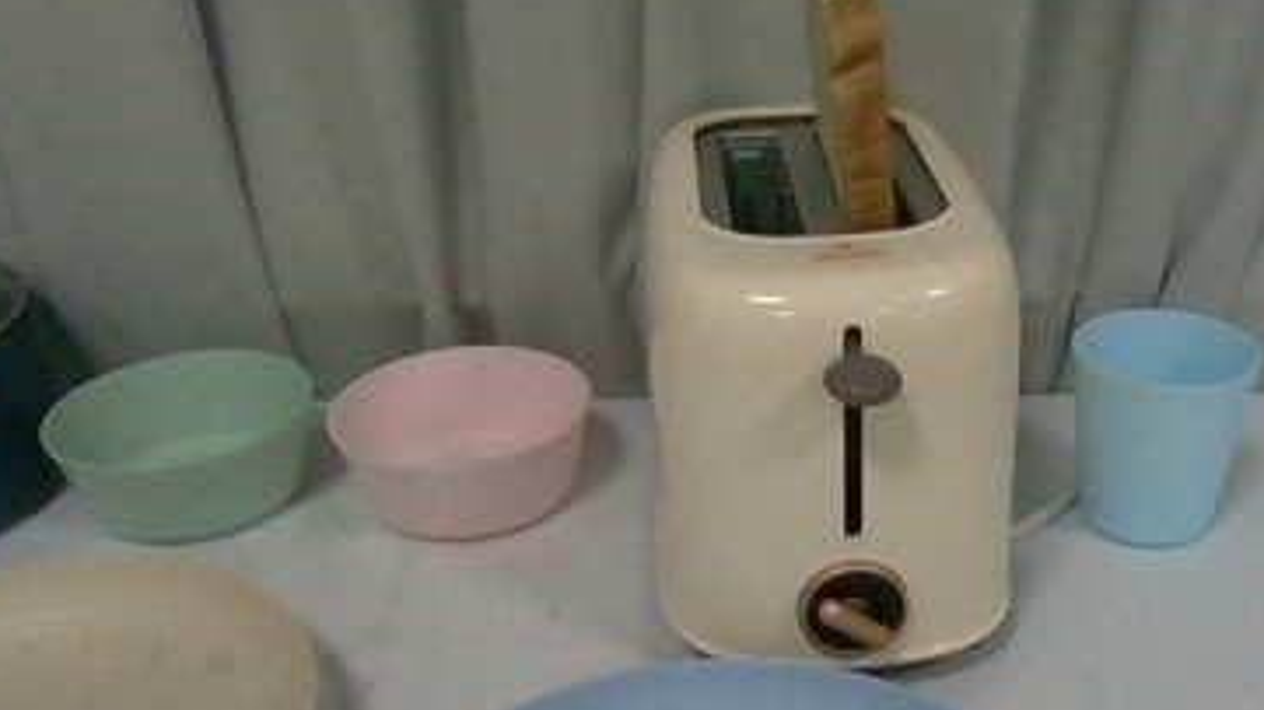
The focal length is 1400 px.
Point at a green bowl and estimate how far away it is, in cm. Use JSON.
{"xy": [173, 431], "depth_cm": 68.1}
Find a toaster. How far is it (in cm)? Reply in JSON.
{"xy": [828, 361], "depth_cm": 45.4}
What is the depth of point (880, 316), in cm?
45.1
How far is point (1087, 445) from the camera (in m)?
0.604
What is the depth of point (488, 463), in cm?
59.6
